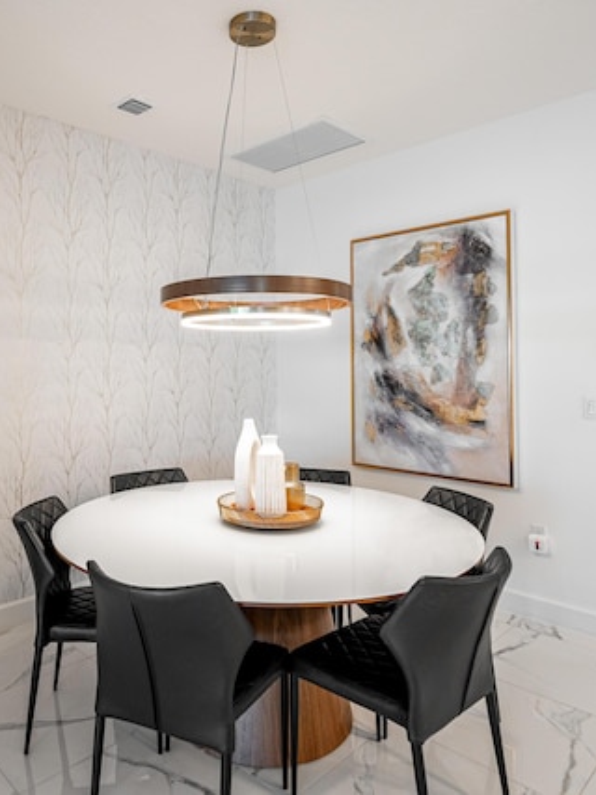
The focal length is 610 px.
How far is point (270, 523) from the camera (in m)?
2.303
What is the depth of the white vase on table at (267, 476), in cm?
232.6
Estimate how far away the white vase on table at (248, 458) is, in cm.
245.3
